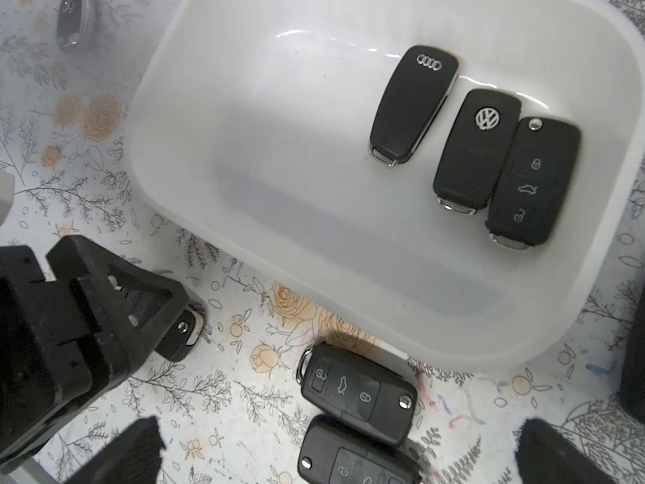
1. Which of the Audi fob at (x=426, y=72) or the key at (x=352, y=468) survives longer if the picture is cropped downward from its top?
The key
2. If the photo were rotated 180 degrees, which side would the Audi fob end up on, left or right?
Left
3. Once the photo is flipped left to right, which side of the frame holds the Audi fob, left or right?
Left
